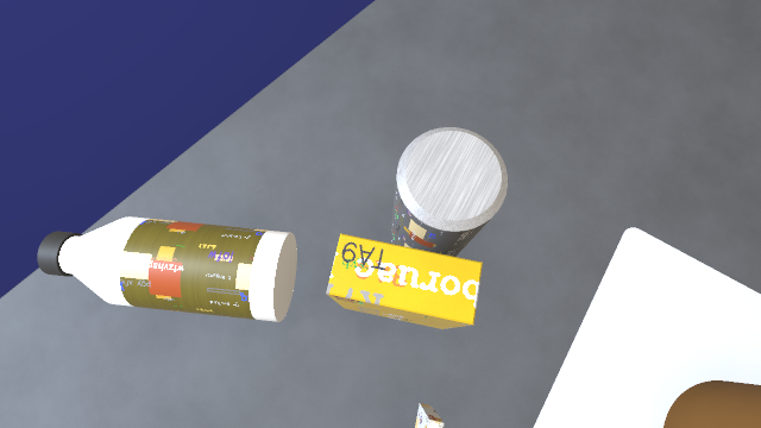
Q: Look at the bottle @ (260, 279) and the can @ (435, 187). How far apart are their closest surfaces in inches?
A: 3 inches.
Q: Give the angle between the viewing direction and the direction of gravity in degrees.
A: 16°.
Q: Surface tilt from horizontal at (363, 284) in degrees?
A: 0°.
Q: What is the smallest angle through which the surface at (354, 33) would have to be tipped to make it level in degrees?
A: 0°.
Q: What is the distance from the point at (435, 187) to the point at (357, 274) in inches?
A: 2 inches.
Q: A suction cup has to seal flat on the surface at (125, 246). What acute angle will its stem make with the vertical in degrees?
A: 9°.
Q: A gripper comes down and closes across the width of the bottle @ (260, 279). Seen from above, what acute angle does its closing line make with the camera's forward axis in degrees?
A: 6°.
